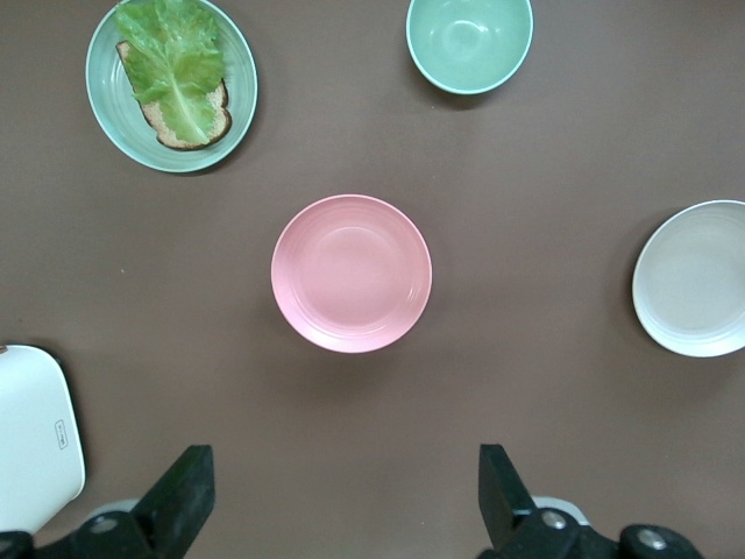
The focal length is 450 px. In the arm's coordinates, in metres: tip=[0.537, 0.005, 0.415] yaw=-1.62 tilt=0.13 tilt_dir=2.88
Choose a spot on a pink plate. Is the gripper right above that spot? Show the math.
Pink plate: pixel (350, 262)
Going straight down, the gripper lands at: (376, 263)
Offset right in the image ≈ -0.033 m
Offset up in the image ≈ 0.001 m
Image right, in the arm's axes = (cos(yaw), sin(yaw)) = (cos(-1.62), sin(-1.62)) = (-0.049, -0.999)
Image up, in the arm's axes = (-sin(yaw), cos(yaw)) = (0.999, -0.049)
Move = offset right * image right + offset up * image up = -0.033 * (-0.049, -0.999) + 0.001 * (0.999, -0.049) = (0.003, 0.033) m
New position = tip + move = (0.537, 0.005) + (0.003, 0.033) = (0.540, 0.038) m
Length of the move = sqrt(0.003^2 + 0.033^2) = 0.033 m
Lined up (within 0.02 m)? 0.033 >= 0.02, so no
